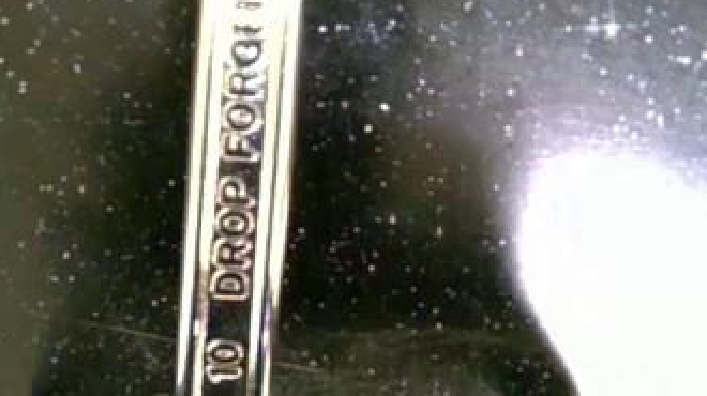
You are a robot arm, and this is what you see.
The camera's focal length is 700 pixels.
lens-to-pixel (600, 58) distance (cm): 9
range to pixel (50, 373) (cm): 9
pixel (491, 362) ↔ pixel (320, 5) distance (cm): 5
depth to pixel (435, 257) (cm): 10
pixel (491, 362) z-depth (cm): 10
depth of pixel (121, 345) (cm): 9
